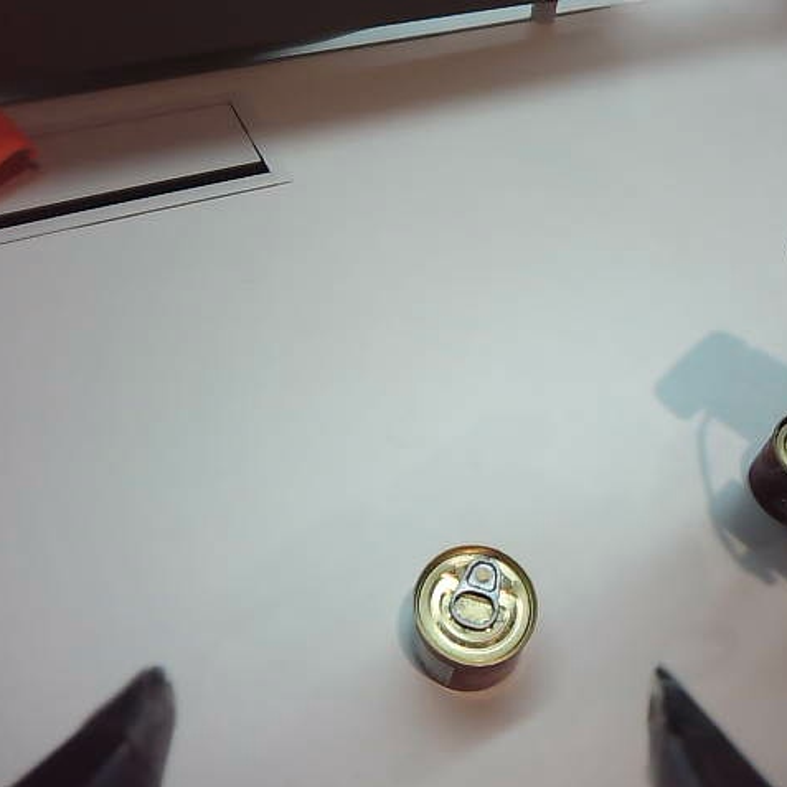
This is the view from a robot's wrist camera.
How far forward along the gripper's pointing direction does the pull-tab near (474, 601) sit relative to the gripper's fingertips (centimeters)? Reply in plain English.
Looking down the gripper's axis, the fingertips are behind the pull-tab near (474, 601) by 17.9 cm.
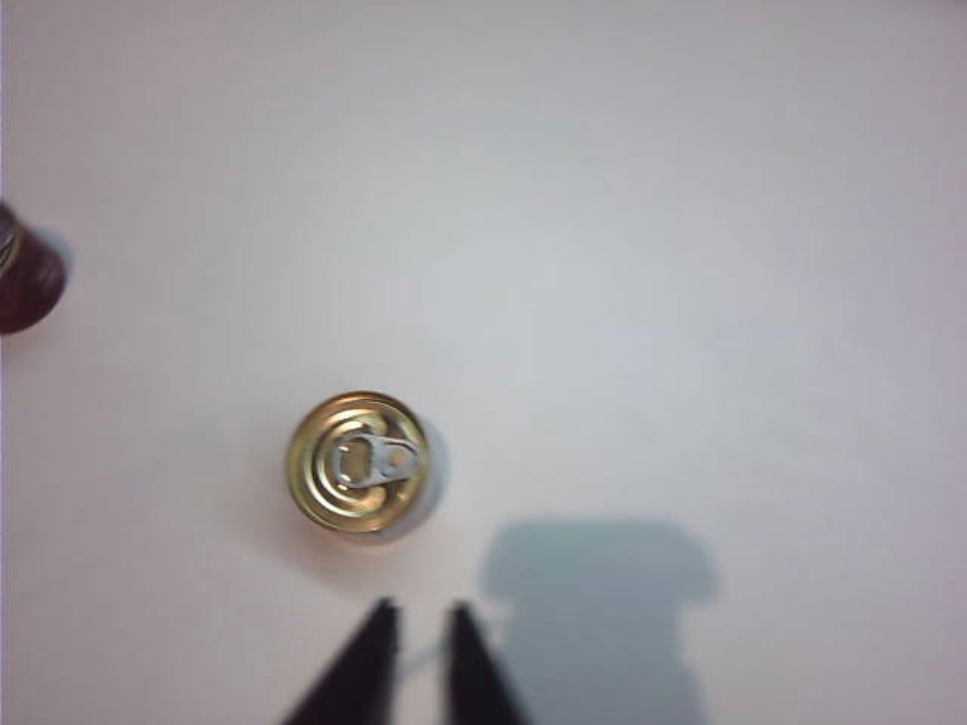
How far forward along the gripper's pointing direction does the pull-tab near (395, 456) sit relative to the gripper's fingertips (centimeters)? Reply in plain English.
Looking down the gripper's axis, the fingertips are behind the pull-tab near (395, 456) by 14.4 cm.
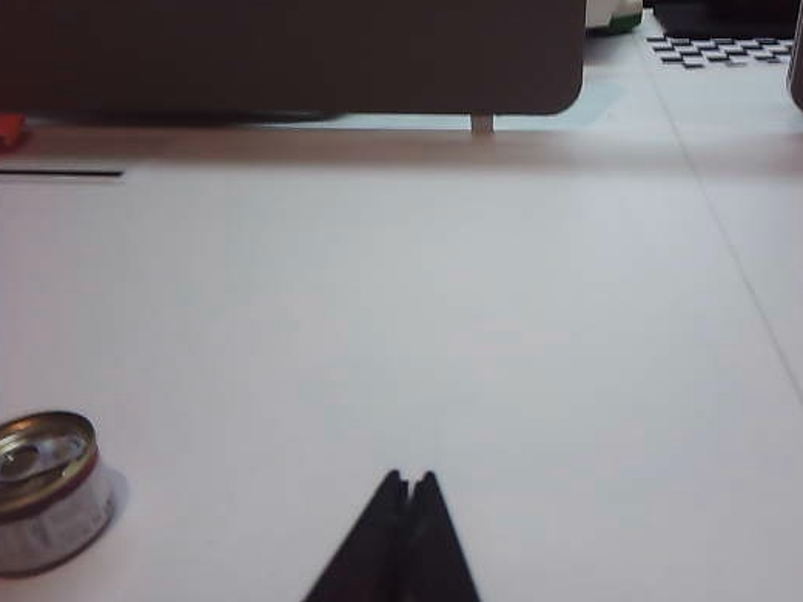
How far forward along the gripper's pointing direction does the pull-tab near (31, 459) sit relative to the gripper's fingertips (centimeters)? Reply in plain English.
Looking down the gripper's axis, the fingertips are behind the pull-tab near (31, 459) by 12.8 cm.
